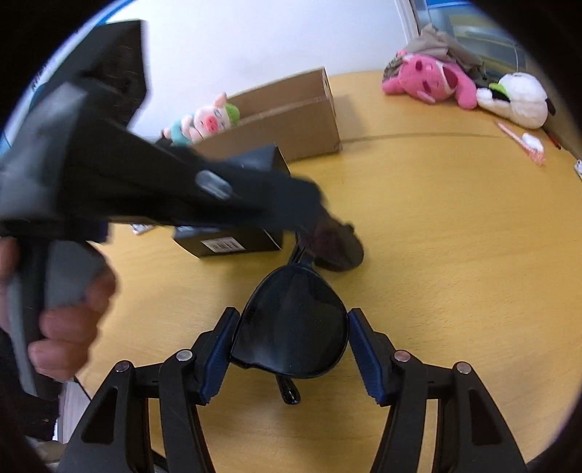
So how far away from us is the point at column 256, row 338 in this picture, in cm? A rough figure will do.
Looks like 10 centimetres.
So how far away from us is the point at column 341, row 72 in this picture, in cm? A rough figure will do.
Looks like 73 centimetres.
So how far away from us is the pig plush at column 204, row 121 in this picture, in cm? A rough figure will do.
Looks like 41 centimetres.
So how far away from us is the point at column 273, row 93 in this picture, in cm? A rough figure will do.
Looks like 46 centimetres.
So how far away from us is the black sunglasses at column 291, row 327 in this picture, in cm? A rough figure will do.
Looks like 10 centimetres.
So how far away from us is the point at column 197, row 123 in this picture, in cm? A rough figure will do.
Looks like 41 centimetres.
